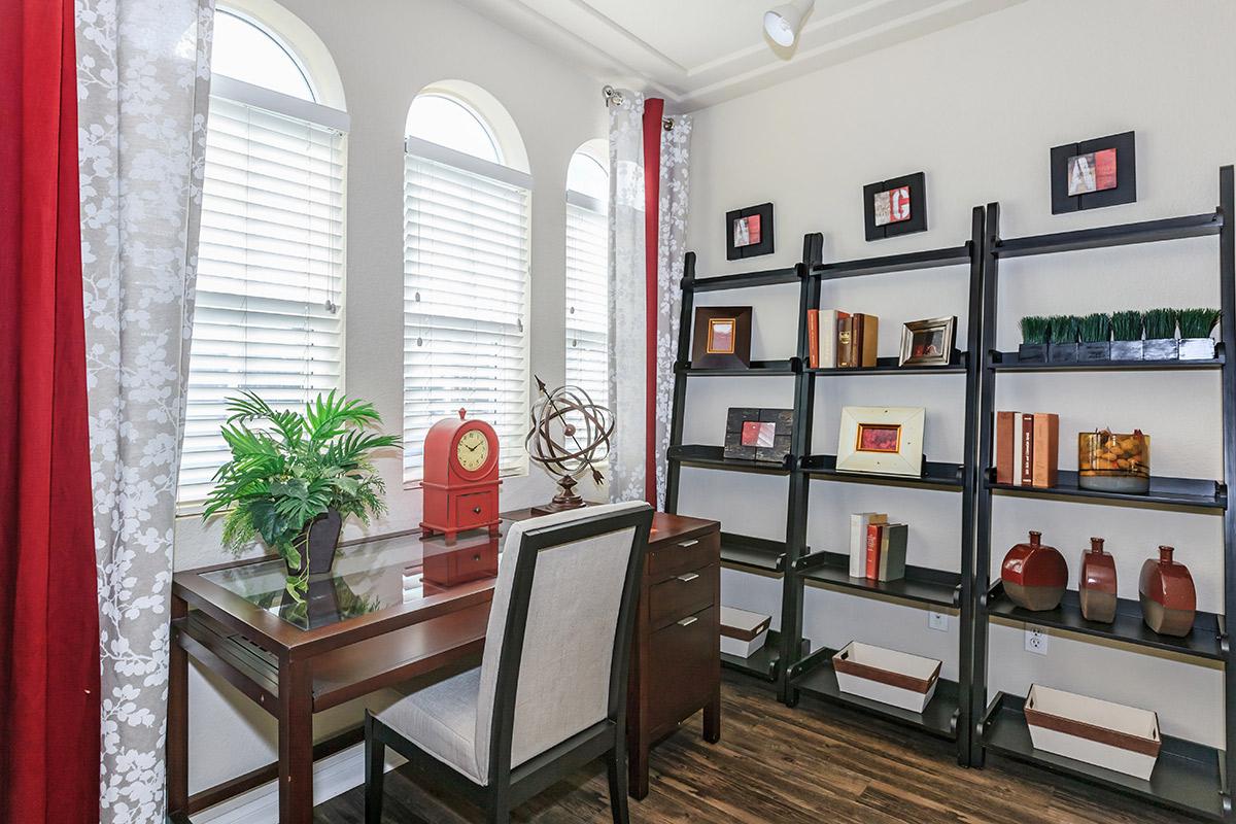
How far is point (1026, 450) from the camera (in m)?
2.31
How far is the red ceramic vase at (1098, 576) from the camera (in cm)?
217.8
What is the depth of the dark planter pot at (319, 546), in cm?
174.9
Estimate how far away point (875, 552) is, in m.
2.66
